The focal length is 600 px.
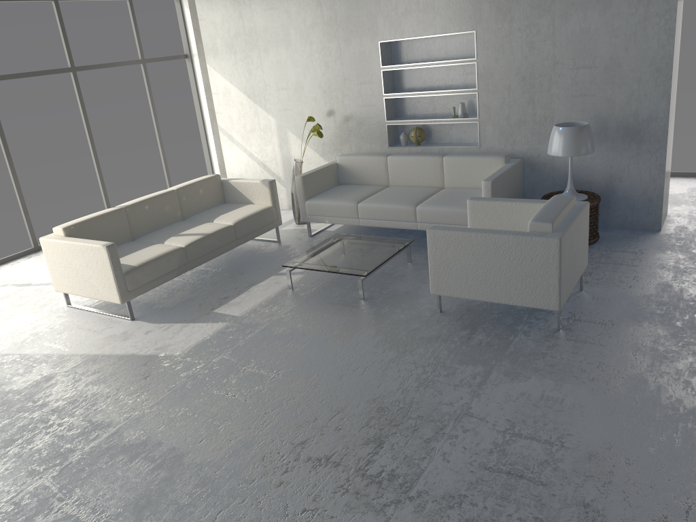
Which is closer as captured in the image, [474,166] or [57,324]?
[57,324]

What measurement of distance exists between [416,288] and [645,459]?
210 cm

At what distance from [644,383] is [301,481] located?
1723mm

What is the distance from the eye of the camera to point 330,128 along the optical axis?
6.17 metres

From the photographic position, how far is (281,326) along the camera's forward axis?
399 cm

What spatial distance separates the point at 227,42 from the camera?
647 cm

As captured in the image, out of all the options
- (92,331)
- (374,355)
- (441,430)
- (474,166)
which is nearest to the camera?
(441,430)

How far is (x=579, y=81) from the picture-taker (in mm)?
4797

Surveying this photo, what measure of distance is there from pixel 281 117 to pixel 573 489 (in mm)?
5033

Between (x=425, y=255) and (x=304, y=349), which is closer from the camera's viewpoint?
(x=304, y=349)

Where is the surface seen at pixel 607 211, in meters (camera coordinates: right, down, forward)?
(2.16, -0.42, 5.03)

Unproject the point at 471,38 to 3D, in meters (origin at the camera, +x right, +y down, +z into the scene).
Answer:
(1.09, -1.97, 5.33)

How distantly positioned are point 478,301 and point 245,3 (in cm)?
411

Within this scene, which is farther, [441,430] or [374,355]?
[374,355]

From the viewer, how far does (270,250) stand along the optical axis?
18.1 ft

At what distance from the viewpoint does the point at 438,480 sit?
97.2 inches

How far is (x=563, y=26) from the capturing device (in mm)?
4715

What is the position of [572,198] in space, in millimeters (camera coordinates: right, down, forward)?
(1388, -384, 3725)

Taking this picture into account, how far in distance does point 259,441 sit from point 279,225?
3.07m

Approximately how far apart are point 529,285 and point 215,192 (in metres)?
3.34

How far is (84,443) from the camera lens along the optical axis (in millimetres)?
2989

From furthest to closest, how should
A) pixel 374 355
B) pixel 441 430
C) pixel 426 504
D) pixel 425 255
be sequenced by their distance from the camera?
pixel 425 255 > pixel 374 355 > pixel 441 430 > pixel 426 504

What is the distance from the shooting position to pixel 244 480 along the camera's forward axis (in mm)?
2602
